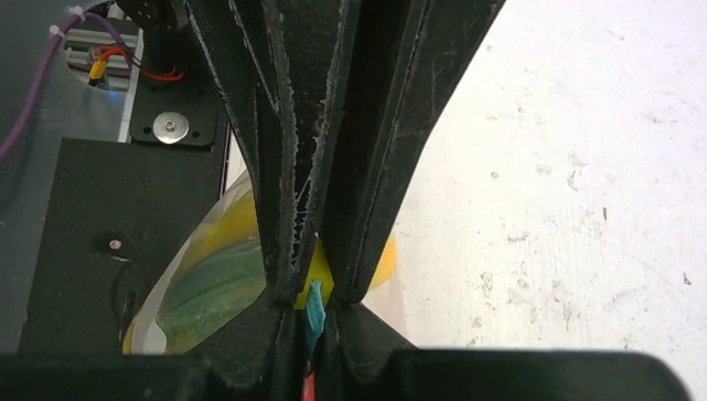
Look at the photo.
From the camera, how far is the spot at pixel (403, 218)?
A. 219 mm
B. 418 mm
B.
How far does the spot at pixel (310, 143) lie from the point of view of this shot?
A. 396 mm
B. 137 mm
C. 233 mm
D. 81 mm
D.
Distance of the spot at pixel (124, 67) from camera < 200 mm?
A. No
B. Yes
A.
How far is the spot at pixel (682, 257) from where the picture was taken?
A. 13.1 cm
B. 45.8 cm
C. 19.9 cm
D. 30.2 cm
B.
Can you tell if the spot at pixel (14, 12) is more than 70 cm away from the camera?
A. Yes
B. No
B.
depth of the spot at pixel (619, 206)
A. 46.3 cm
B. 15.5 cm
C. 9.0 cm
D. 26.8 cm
A.
